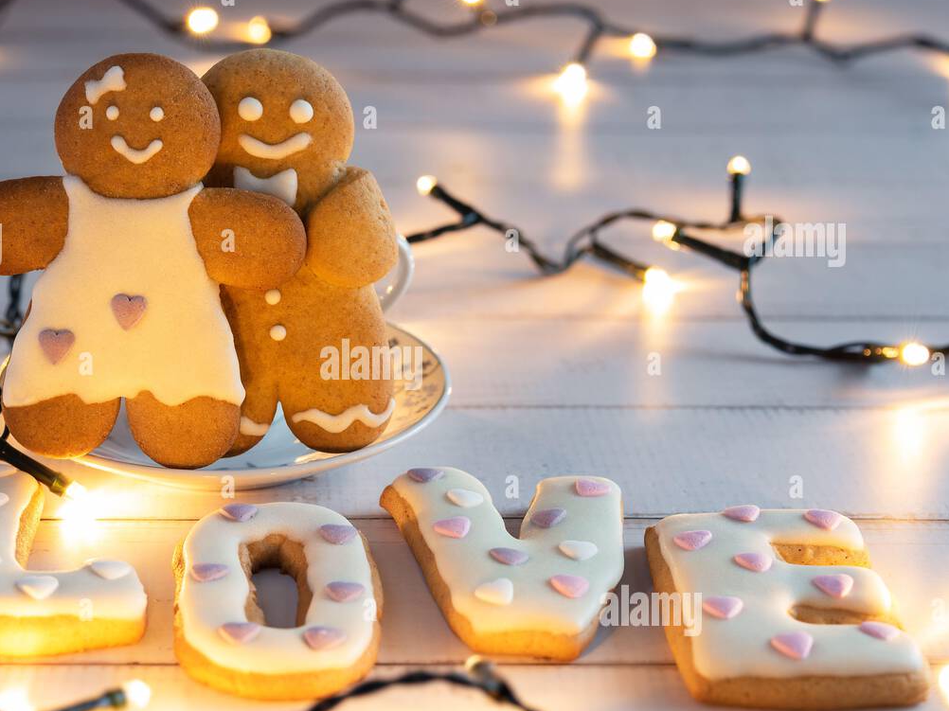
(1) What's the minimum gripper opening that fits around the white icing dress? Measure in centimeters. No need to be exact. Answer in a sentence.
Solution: That'd be about 7 centimeters.
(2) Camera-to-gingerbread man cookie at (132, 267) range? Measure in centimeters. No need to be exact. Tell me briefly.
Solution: Looks like 57 centimeters.
